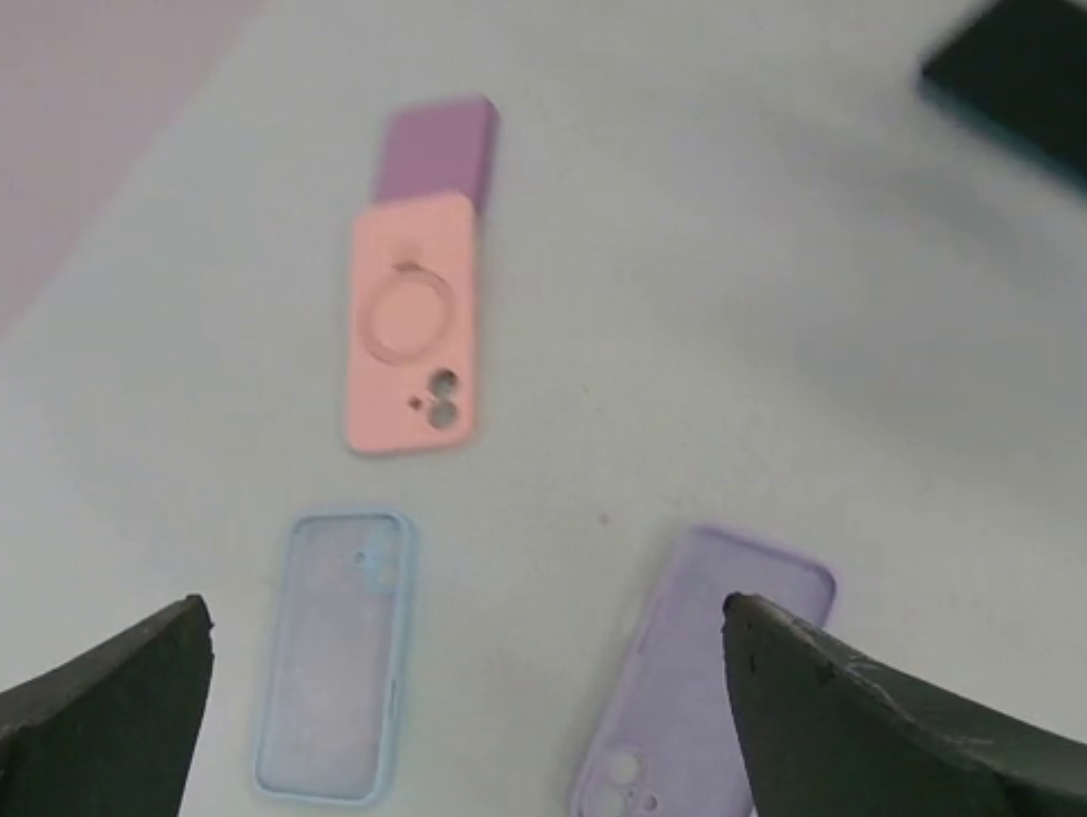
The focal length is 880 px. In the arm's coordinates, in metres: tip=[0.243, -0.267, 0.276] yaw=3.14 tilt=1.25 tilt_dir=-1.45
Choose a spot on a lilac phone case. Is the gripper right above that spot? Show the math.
Lilac phone case: at (663, 789)
Spot straight below the gripper: (690, 756)
Offset right in the picture ≈ -0.014 m
Offset up in the picture ≈ -0.013 m
Picture right, in the arm's axes = (cos(yaw), sin(yaw)) = (cos(3.14), sin(3.14)) = (-1.000, 0.002)
Picture up, in the arm's axes = (-sin(yaw), cos(yaw)) = (-0.002, -1.000)
Move = offset right × picture right + offset up × picture up = -0.014 × (-1.000, 0.002) + (-0.013) × (-0.002, -1.000) = (0.014, 0.013) m
Goal = tip + move = (0.243, -0.267) + (0.014, 0.013) = (0.257, -0.254) m
Distance to move = √(0.014² + 0.013²) = 0.019 m
Lined up (within 0.02 m)? 0.019 < 0.02, so yes
